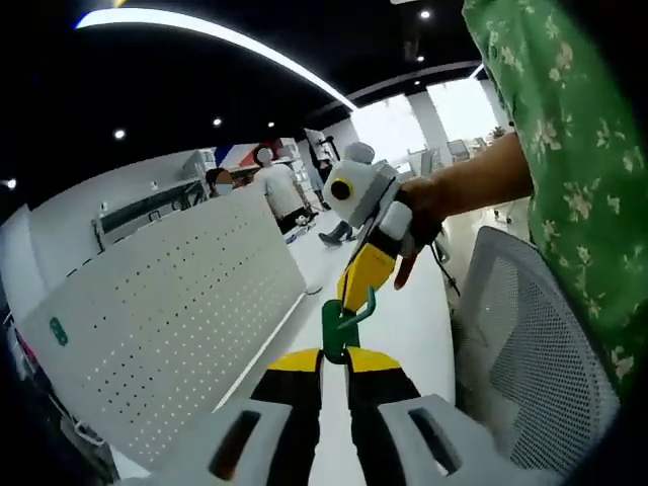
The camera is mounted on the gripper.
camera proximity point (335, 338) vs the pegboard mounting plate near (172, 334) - Point (335, 338).
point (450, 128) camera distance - 164 in.
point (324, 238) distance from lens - 38 in.
